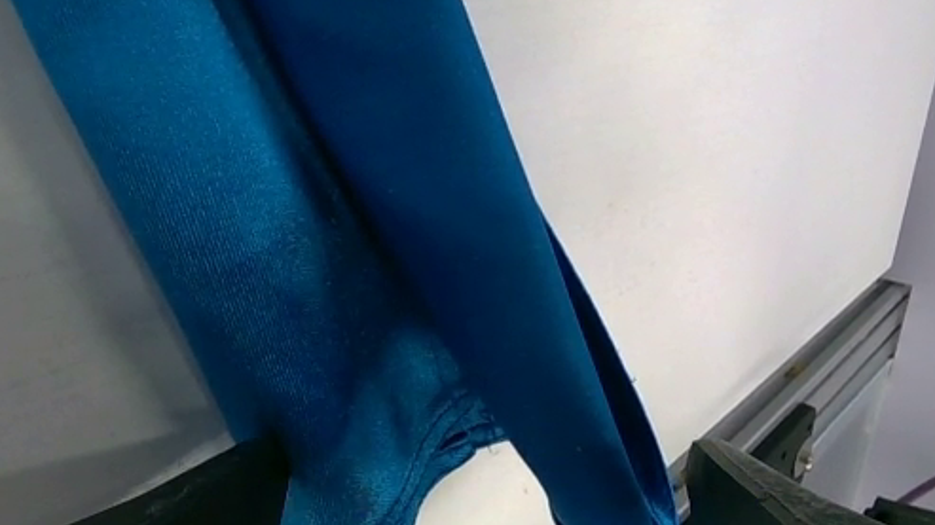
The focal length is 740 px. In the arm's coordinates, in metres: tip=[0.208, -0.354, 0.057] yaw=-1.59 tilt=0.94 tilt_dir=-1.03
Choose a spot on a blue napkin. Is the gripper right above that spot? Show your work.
Blue napkin: pixel (270, 78)
Spot straight below the gripper: (392, 410)
Offset right in the image ≈ -0.014 m
Offset up in the image ≈ 0.071 m
Image right, in the arm's axes = (cos(yaw), sin(yaw)) = (cos(-1.59), sin(-1.59)) = (-0.019, -1.000)
Image up, in the arm's axes = (-sin(yaw), cos(yaw)) = (1.000, -0.019)
Move = offset right × image right + offset up × image up = -0.014 × (-0.019, -1.000) + 0.071 × (1.000, -0.019) = (0.071, 0.013) m
Goal = tip + move = (0.208, -0.354) + (0.071, 0.013) = (0.279, -0.341) m
Length of the move = √(0.071² + 0.013²) = 0.072 m
Lined up (within 0.02 m)? 0.072 ≥ 0.02, so no
